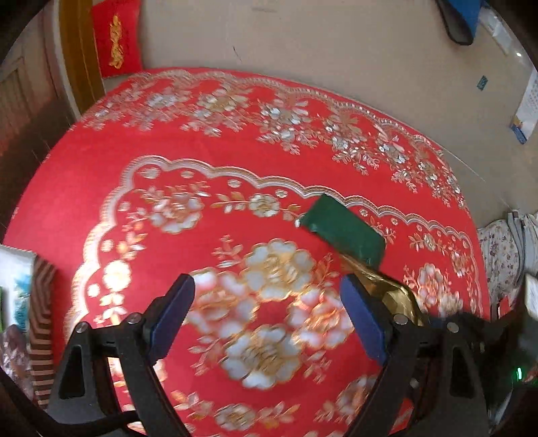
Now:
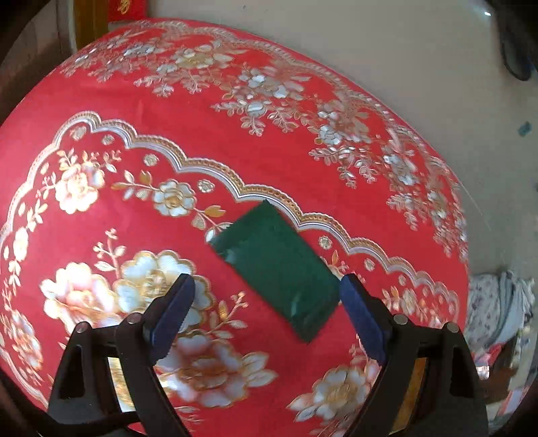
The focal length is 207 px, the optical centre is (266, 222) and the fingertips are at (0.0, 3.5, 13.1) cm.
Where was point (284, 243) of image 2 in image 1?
[343, 217]
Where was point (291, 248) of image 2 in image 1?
[347, 219]
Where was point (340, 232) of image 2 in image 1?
[370, 204]
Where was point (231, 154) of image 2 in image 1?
[286, 170]
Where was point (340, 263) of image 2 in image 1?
[376, 223]
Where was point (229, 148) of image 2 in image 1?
[284, 166]
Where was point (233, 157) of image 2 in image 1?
[289, 172]
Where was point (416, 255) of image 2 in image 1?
[423, 210]
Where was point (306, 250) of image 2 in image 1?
[355, 219]
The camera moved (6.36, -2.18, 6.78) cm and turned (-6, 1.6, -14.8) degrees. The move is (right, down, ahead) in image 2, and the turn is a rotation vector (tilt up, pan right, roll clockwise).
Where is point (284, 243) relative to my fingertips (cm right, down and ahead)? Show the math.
In image 1: (343, 217)
Lens distortion: too large to triangulate
Depth ~ 14.0 cm
Right of the camera = (x - centre x) * depth / focal length = (284 - 266) * 14.0 / 207 = 1.2 cm
Down from the camera = (y - centre y) * depth / focal length = (243 - 222) * 14.0 / 207 = 1.4 cm
Offset = (right, down, depth) - fingertips = (1.2, 1.4, 14.0) - (0.0, 3.5, 13.1) = (1.2, -2.1, 0.9) cm
If I closed now, would that point be between the fingertips? maybe
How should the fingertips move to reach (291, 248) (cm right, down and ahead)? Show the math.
In image 1: (347, 219)
Lens distortion: too large to triangulate
Depth ~ 14.0 cm
Right of the camera = (x - centre x) * depth / focal length = (291 - 266) * 14.0 / 207 = 1.7 cm
Down from the camera = (y - centre y) * depth / focal length = (248 - 222) * 14.0 / 207 = 1.8 cm
Offset = (right, down, depth) - fingertips = (1.7, 1.8, 14.0) - (0.0, 3.5, 13.1) = (1.7, -1.7, 0.9) cm
If I closed now, would that point be between the fingertips? maybe
